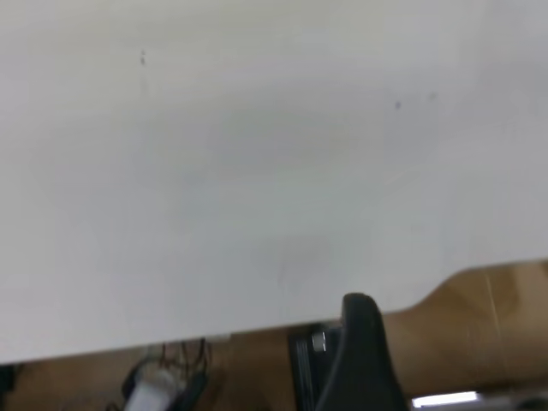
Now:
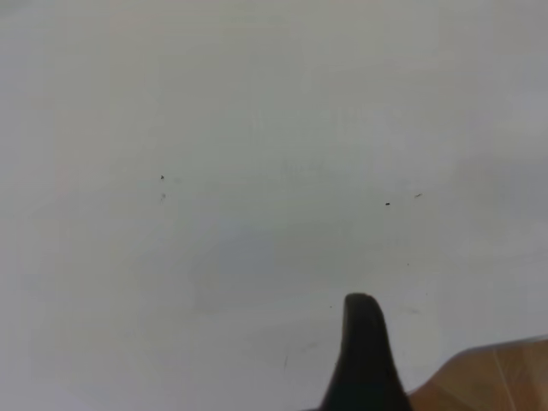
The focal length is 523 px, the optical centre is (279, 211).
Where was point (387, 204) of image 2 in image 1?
[398, 109]
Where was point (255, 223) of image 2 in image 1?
[251, 125]
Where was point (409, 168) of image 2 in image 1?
[426, 67]
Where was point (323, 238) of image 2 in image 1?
[325, 145]
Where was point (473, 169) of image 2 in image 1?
[496, 71]
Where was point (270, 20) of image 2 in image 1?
out of view
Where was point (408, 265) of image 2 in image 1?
[415, 178]
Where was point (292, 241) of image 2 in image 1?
[291, 148]
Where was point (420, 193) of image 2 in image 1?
[436, 98]
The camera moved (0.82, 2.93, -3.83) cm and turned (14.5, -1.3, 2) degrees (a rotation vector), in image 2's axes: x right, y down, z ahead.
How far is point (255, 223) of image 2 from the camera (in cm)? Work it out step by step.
Match in image 1: (251, 125)
Lens distortion: small
With the camera's turn undone = (251, 125) rotated by (-14.5, 1.3, -2) degrees = (263, 259)
Parallax in y = 259 - 223 = 36 px
Pixels from centre = 259 - 211 = 48 px
Depth = (focal length * move down - pixels from centre * move ahead) / parallax = (523 * 2.93 - 48 * (-3.83)) / 36 = (1532.39 - (-183.84)) / 36 = 1716.23 / 36 = 47.7 cm
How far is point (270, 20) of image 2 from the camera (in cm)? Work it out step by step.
Match in image 1: out of view, so can't triangulate
Depth: about 57.4 cm
